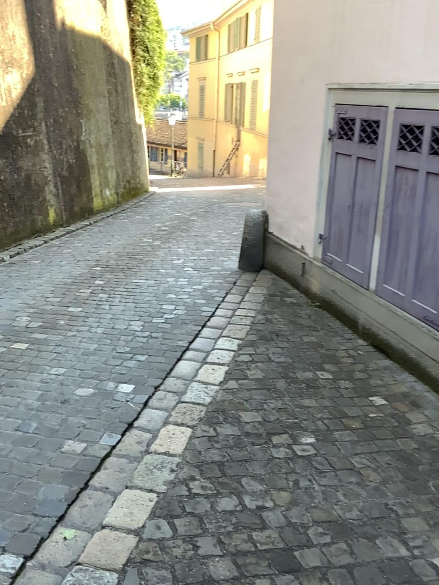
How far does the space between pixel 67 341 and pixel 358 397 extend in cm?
179

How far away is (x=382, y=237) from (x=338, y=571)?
230 centimetres

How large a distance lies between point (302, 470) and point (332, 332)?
68.2 inches

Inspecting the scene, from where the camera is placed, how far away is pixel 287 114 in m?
4.97

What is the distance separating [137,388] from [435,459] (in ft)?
4.78

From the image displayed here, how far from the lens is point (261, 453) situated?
105 inches

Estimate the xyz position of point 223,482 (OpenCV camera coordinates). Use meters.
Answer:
(0.01, 0.72, 2.42)

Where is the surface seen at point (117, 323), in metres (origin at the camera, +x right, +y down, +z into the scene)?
(-0.70, 0.21, 4.26)

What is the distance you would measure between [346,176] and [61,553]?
3.10 metres

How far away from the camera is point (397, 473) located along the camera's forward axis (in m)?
2.65

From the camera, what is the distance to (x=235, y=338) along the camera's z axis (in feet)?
13.0

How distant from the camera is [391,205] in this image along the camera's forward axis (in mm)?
3794

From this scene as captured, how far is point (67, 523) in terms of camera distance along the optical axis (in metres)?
2.18

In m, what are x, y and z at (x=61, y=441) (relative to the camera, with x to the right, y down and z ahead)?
(-0.68, 0.64, 2.71)

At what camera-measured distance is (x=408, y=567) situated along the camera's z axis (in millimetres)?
2116

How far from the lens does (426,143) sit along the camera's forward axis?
343cm

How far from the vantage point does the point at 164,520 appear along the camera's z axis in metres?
2.17

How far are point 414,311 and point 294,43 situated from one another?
7.73 ft
